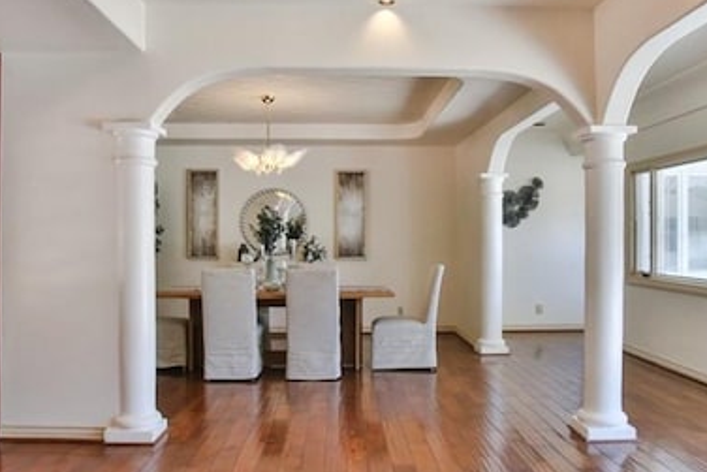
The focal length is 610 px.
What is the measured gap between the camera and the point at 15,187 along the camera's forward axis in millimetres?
3798

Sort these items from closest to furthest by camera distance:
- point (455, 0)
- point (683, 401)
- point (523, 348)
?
point (455, 0), point (683, 401), point (523, 348)

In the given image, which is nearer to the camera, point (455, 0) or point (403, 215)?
point (455, 0)

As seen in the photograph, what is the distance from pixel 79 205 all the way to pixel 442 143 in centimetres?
500

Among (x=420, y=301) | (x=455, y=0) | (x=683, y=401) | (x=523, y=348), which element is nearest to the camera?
(x=455, y=0)

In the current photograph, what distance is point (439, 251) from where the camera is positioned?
8001mm

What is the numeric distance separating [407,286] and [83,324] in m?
4.82

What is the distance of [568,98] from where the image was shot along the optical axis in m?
3.66

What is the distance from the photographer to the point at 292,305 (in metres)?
5.40

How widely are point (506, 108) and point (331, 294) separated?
239cm

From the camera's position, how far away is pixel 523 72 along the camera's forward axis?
3.63 m

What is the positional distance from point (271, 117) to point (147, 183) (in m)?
3.36

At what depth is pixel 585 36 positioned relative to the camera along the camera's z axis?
3625 millimetres

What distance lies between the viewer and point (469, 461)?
3.43 m

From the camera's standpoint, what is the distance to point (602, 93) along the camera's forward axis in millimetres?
3564

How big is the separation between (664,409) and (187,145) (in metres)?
6.09

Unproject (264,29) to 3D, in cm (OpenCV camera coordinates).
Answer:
(-53, -124, 361)

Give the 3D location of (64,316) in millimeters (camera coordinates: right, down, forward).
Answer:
(-1749, 485, 3816)

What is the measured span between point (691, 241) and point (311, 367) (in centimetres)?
358

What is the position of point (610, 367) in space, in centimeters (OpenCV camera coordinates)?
(159, 81, 372)

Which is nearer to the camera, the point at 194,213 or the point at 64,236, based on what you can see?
the point at 64,236

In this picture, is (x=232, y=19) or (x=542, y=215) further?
(x=542, y=215)

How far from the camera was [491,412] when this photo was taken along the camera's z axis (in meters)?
4.38
